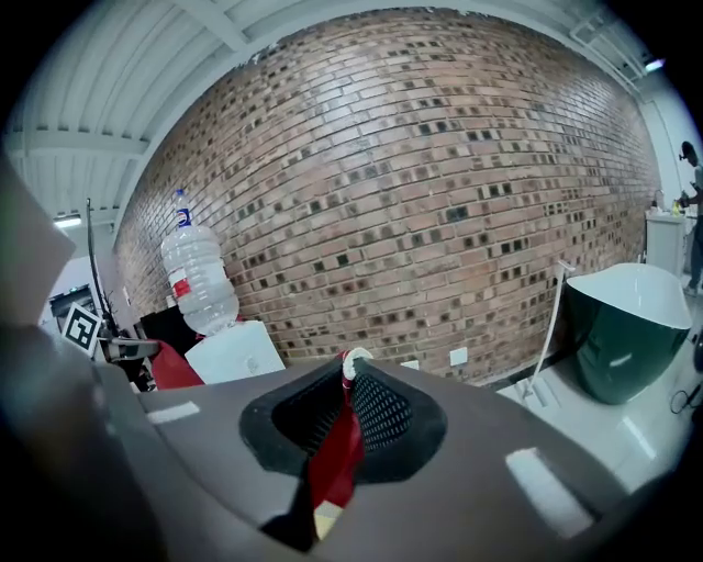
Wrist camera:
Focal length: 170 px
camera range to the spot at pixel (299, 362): 87.6 centimeters
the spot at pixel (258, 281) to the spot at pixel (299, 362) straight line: 51.1 centimeters
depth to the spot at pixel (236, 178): 66.3 centimeters
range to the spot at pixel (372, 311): 71.7 centimeters
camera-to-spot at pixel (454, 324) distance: 66.9 centimeters
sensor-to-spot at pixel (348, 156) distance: 57.0 centimeters
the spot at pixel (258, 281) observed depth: 78.0 centimeters
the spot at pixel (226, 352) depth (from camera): 48.7 centimeters
